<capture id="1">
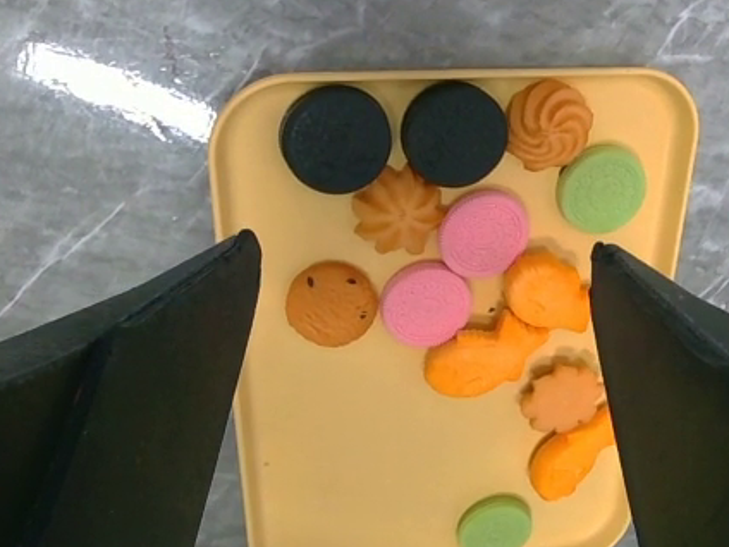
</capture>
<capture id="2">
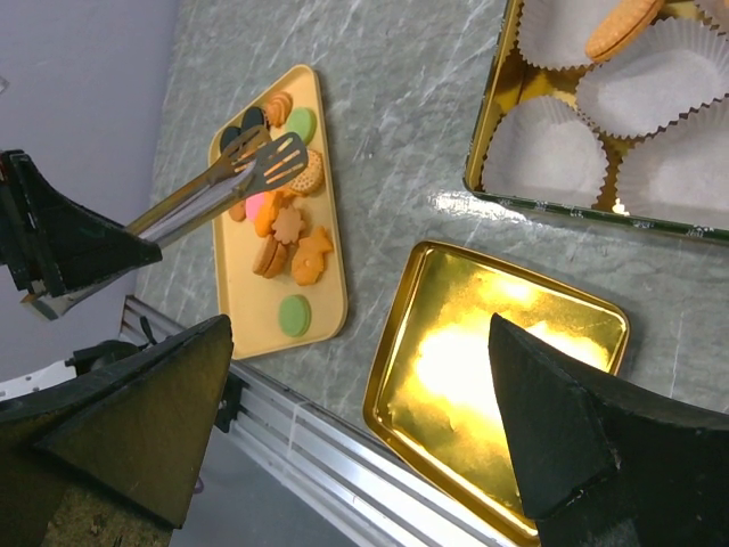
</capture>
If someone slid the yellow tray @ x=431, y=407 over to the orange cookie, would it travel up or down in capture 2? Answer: Up.
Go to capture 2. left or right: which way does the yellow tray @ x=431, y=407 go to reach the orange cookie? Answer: Left.
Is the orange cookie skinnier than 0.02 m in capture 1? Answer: No.
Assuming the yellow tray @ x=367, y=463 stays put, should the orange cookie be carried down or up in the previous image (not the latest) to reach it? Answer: Down.
